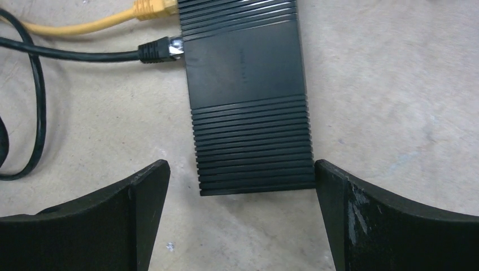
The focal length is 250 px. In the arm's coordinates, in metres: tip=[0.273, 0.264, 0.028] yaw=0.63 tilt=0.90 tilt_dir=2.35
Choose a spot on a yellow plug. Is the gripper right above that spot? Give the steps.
Yellow plug: at (157, 11)
Going straight down, the gripper lands at: (240, 182)
Error right in the picture ≈ -0.049 m
Error up in the picture ≈ 0.105 m
Picture right, in the arm's axes = (cos(yaw), sin(yaw)) = (cos(0.63), sin(0.63)) = (0.808, 0.589)
Picture up, in the arm's axes = (-sin(yaw), cos(yaw)) = (-0.589, 0.808)
Move = error right × picture right + error up × picture up = -0.049 × (0.808, 0.589) + 0.105 × (-0.589, 0.808) = (-0.101, 0.056) m
New position = tip + move = (0.273, 0.264) + (-0.101, 0.056) = (0.172, 0.320) m
Length of the move = √((-0.101)² + 0.056²) = 0.115 m
Lined up (within 0.02 m)? 0.115 ≥ 0.02, so no
